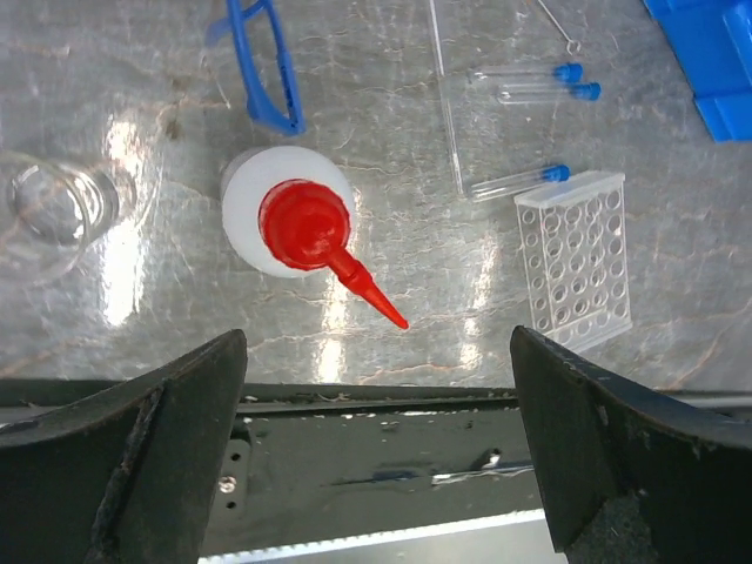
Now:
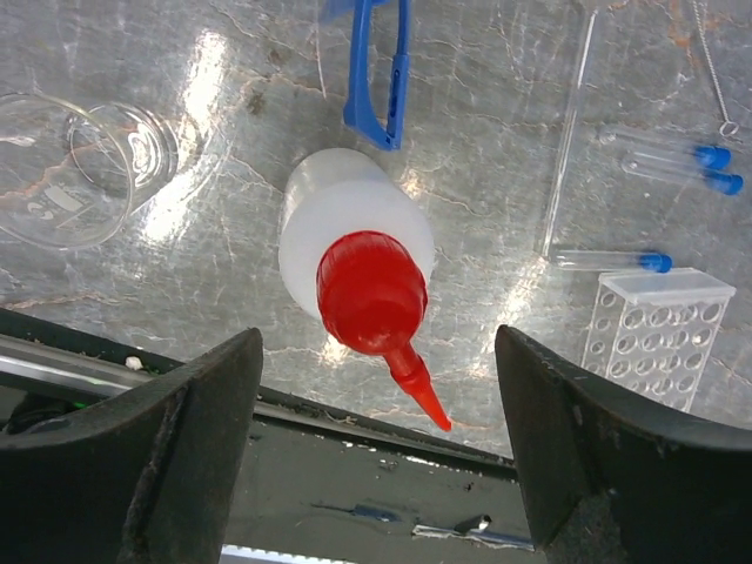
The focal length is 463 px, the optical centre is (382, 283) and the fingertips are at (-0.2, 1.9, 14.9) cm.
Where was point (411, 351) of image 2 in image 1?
[344, 257]
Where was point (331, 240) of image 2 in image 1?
[262, 197]
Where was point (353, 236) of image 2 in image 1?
[277, 186]
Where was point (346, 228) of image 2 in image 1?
[270, 184]
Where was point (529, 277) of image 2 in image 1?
[455, 217]
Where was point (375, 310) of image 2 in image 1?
[307, 223]
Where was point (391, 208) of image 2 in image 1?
[303, 161]
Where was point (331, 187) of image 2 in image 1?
[249, 161]
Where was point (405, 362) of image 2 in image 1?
[346, 264]
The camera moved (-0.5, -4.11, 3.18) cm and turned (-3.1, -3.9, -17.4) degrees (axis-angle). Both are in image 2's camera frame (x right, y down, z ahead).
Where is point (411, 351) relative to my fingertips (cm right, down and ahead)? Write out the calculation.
Same point in image 1: (344, 257)
Lens distortion: small
Without the rotation = (344, 257) rotated by (3.1, 3.9, 17.4) degrees = (388, 227)
Shift in y = 227 − 351 = -124 px
Pixels from centre = 227 − 283 = -56 px
Depth = (focal length × move down − pixels from centre × move ahead) ÷ shift = (463 × (-4.11) − (-56) × 3.18) ÷ (-124) = (-1902.93 − (-178.08)) ÷ (-124) = -1724.85 ÷ (-124) = 13.9 cm
Right of the camera = (x − centre x) × depth ÷ focal length = (411 − 382) × 13.9 ÷ 463 = 0.9 cm
Down from the camera = (y − centre y) × depth ÷ focal length = (351 − 283) × 13.9 ÷ 463 = 2.0 cm
Offset = (right, down, depth) − fingertips = (0.9, 2.0, 13.9) − (-0.2, 1.9, 14.9) = (1.1, 0.1, -1.0) cm
Would closing now pinch that exact spot? yes
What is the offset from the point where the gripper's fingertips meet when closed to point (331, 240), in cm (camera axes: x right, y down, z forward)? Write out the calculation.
Same point in image 1: (262, 197)
Lens distortion: small
Without the rotation = (262, 197) rotated by (3.1, 3.9, 17.4) degrees = (328, 145)
Shift in y = 145 − 240 = -95 px
Pixels from centre = 145 − 283 = -138 px
Depth = (focal length × move down − pixels from centre × move ahead) ÷ shift = (463 × (-4.11) − (-138) × 3.18) ÷ (-95) = (-1902.93 − (-438.84)) ÷ (-95) = -1464.09 ÷ (-95) = 15.4 cm
Right of the camera = (x − centre x) × depth ÷ focal length = (331 − 382) × 15.4 ÷ 463 = -1.7 cm
Down from the camera = (y − centre y) × depth ÷ focal length = (240 − 283) × 15.4 ÷ 463 = -1.4 cm
Offset = (right, down, depth) − fingertips = (-1.7, -1.4, 15.4) − (-0.2, 1.9, 14.9) = (-1.5, -3.3, 0.5) cm
Would closing now pinch that exact spot? no
